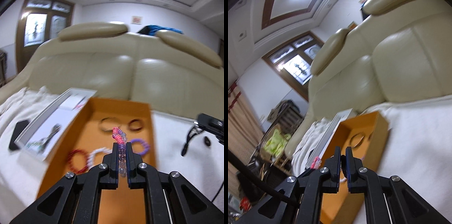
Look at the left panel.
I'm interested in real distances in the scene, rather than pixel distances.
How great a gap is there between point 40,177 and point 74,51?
0.694m

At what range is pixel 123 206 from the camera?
140mm

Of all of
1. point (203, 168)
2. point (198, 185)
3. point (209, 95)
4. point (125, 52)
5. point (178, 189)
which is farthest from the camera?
point (125, 52)

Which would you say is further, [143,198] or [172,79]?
[172,79]

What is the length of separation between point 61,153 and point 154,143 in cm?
20.3

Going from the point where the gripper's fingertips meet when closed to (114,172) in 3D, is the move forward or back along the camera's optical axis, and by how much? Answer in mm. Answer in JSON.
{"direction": "back", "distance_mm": 56}

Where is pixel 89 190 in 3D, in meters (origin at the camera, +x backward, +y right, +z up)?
(-0.049, -0.015, -0.046)

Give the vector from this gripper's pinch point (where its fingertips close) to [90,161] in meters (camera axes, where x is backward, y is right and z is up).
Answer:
(-0.088, -0.060, -0.068)

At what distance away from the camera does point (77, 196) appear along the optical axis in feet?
0.184

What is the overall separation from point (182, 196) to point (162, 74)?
48.4 centimetres

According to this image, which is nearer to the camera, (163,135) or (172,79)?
(163,135)

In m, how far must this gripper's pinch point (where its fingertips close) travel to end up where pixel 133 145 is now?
0.148

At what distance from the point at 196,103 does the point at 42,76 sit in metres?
0.855

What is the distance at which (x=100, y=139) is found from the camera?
0.276 metres

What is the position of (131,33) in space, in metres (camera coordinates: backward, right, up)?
(-0.534, 0.113, 0.507)

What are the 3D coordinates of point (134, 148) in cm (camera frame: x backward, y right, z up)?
(-25.4, 5.7, -9.3)

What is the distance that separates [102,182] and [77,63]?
564 mm

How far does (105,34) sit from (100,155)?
2.179ft

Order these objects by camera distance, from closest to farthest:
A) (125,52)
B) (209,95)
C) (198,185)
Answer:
(198,185) < (209,95) < (125,52)

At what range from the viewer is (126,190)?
168 mm

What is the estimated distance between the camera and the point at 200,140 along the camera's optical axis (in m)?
0.279

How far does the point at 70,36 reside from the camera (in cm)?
56.7

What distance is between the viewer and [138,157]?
89mm

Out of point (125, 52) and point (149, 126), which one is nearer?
point (149, 126)

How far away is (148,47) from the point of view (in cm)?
51.0

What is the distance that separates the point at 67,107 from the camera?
39.7 cm

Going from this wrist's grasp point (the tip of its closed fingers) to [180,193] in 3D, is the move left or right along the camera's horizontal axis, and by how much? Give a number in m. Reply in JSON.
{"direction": "right", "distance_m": 0.030}
